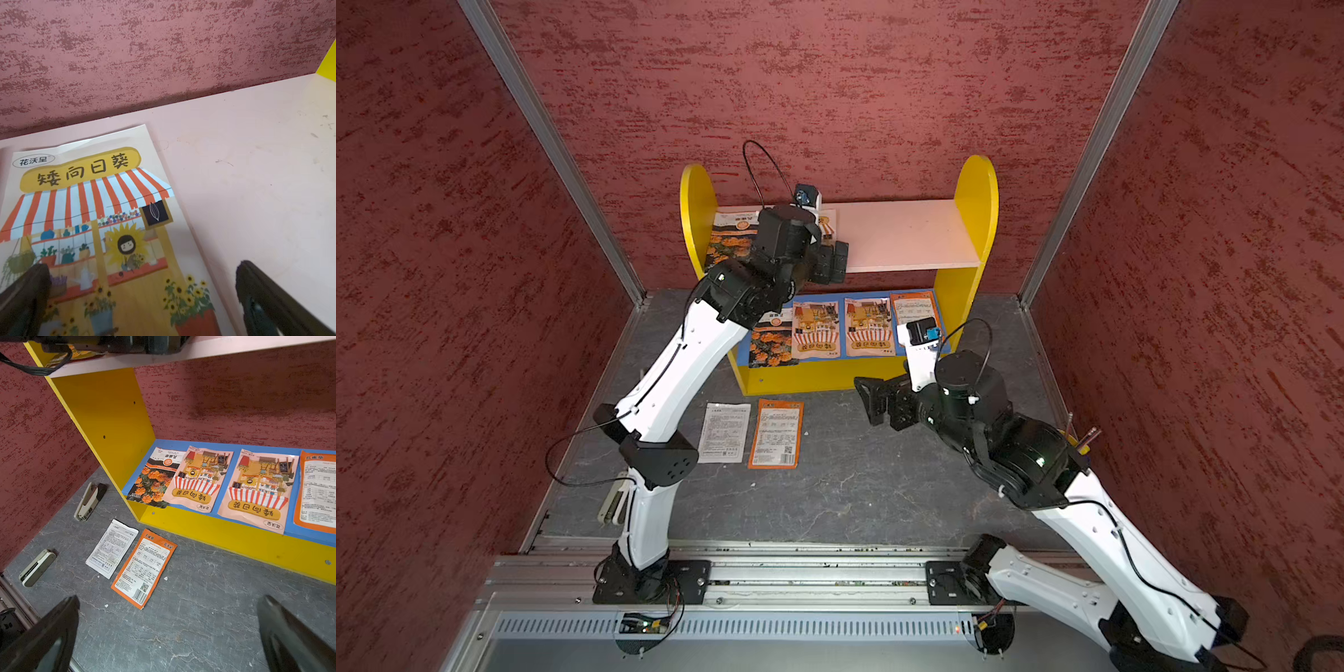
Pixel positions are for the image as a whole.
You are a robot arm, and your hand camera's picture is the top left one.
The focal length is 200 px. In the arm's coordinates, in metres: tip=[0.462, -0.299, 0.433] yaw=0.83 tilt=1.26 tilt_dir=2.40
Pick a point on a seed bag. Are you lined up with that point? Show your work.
Seed bag: pixel (94, 229)
Where the gripper would land if lowered straight down: (142, 278)
Gap right in the image ≈ -0.029 m
Gap up in the image ≈ 0.025 m
Image right, in the arm's axes = (cos(yaw), sin(yaw)) = (cos(0.83), sin(0.83)) = (0.675, 0.738)
Image up, in the arm's axes = (-sin(yaw), cos(yaw)) = (-0.738, 0.675)
Move = gap right × image right + gap up × image up = -0.029 × (0.675, 0.738) + 0.025 × (-0.738, 0.675) = (-0.038, -0.005) m
Goal = tip + move = (0.462, -0.299) + (-0.038, -0.005) = (0.424, -0.304) m
Length of the move = √((-0.038)² + (-0.005)²) = 0.038 m
Lined up (within 0.02 m)? 0.038 ≥ 0.02, so no
